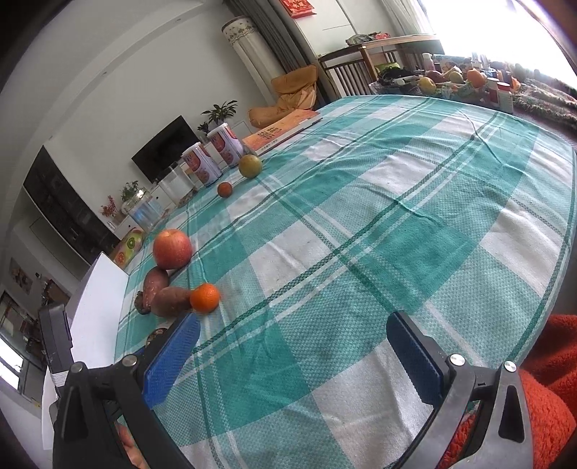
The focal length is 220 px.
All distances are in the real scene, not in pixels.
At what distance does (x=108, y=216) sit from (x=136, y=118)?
4.594ft

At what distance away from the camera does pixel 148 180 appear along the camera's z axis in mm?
2424

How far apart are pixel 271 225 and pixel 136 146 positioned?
3005mm

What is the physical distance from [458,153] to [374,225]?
0.166m

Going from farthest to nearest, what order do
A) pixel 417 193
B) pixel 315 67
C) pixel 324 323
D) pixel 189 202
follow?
1. pixel 315 67
2. pixel 189 202
3. pixel 417 193
4. pixel 324 323

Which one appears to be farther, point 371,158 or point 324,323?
point 371,158

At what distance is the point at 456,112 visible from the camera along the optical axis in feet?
0.876

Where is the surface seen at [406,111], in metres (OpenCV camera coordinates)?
(0.231, -0.276, 0.343)

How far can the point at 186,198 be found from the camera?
1.853 ft

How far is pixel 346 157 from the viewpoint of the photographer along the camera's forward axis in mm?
315

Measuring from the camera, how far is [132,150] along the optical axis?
2135mm

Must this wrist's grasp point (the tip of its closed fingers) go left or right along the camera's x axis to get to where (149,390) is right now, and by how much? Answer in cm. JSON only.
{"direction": "left", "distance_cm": 5.2}

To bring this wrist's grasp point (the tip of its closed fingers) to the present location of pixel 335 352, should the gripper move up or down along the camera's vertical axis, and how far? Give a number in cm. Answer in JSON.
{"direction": "down", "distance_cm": 3.6}

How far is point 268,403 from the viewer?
0.134 meters

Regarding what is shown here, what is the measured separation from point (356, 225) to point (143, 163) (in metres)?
3.057

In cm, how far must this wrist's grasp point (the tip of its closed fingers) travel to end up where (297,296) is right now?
6.3

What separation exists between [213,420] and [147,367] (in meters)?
0.126

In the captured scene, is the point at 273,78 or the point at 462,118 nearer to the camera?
the point at 462,118

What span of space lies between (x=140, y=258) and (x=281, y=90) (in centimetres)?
229.4

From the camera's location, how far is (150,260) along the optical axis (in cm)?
43.8

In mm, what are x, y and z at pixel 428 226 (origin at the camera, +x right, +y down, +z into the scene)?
(121, -19, 169)

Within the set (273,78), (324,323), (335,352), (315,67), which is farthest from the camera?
(273,78)

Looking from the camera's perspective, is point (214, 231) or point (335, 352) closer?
point (335, 352)

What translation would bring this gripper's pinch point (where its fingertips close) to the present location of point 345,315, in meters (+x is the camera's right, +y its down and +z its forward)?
(0.039, 0.013, 0.027)

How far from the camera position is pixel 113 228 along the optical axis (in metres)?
2.378

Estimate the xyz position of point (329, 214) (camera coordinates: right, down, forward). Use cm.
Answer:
(4.2, -3.7, 24.4)

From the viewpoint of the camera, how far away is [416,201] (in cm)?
19.3
